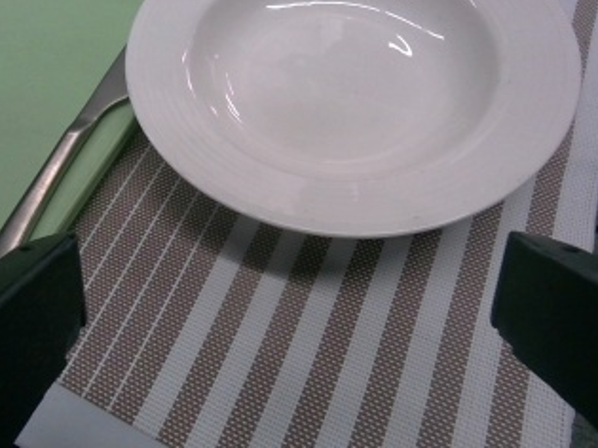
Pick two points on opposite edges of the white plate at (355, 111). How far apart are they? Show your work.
True span ~ 19.1 cm
Opposite edges: (137, 114), (572, 114)
Span in pixels = 572 - 137 = 435 px
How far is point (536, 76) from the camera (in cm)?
18.9
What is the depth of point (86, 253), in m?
0.198
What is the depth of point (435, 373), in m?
0.165
